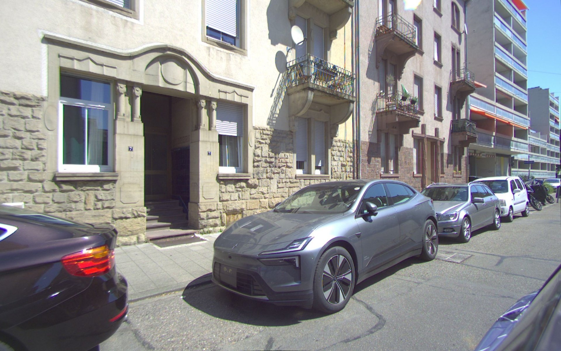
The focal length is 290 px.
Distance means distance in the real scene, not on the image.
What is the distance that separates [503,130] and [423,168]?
21.2m

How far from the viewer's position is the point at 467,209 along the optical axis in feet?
23.4

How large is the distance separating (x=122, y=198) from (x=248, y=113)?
164 inches

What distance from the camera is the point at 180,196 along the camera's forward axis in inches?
357

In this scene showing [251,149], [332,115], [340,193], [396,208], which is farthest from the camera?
[332,115]

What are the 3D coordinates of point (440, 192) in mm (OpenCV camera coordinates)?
(4805, 578, 8501)

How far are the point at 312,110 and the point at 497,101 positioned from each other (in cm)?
2511

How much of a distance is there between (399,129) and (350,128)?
447cm

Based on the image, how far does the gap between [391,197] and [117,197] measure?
568cm

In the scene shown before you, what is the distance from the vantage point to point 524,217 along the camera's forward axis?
11.0 meters

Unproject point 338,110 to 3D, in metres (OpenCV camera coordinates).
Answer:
(2.39, -2.31, 11.21)

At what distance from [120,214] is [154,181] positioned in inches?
103

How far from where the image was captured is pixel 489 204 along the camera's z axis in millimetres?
8173

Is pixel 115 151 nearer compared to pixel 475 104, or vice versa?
pixel 115 151

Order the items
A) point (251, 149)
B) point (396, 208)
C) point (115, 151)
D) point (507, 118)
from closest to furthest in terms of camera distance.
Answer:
point (396, 208)
point (115, 151)
point (251, 149)
point (507, 118)

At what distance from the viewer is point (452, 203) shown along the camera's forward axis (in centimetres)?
738

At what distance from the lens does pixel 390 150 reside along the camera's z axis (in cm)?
1465

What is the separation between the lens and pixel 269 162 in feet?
30.6

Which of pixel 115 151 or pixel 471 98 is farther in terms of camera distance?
pixel 471 98

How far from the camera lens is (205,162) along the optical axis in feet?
25.8

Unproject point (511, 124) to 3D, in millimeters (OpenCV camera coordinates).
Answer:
(24624, -4798, 30390)

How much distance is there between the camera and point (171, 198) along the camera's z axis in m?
8.89

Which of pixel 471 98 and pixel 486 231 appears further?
pixel 471 98
